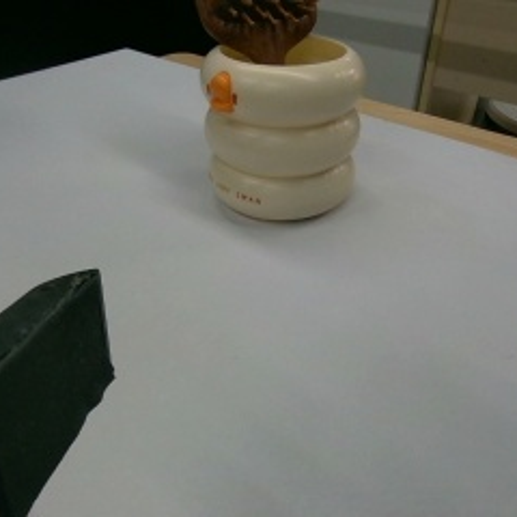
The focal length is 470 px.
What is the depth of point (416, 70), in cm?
142.5
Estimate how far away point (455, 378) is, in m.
0.214
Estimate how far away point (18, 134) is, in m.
0.422
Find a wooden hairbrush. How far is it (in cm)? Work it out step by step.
Position in the image: (259, 26)
Edge pixels: (207, 32), (309, 32)
Size in the image = 309 - 207 = 102 px
True size ≈ 6.3 cm
Distance from the camera = focal length × true size / size in the image = 470 × 6.3 / 102 = 29.0 cm
